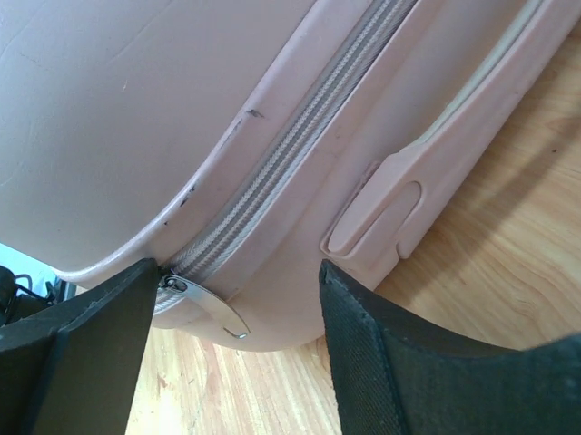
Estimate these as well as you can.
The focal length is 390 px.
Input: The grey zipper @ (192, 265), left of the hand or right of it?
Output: Left
